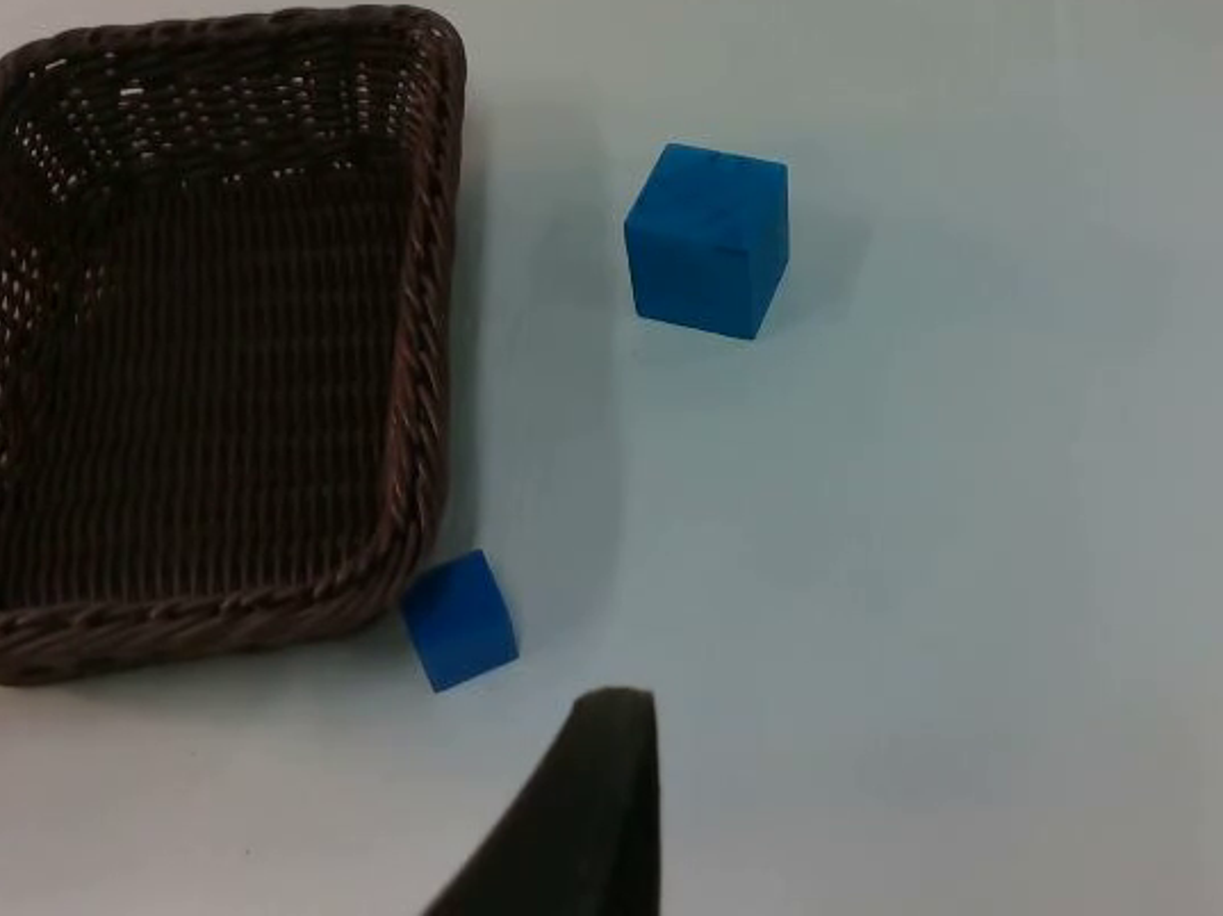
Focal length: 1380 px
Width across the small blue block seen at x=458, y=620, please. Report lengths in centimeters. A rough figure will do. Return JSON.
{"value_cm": 3}
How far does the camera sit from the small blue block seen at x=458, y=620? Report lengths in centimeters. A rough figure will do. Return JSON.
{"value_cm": 42}
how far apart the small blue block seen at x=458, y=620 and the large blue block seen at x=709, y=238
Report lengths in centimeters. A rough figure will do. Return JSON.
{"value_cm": 16}
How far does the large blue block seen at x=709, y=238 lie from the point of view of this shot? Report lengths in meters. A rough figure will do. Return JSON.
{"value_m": 0.50}
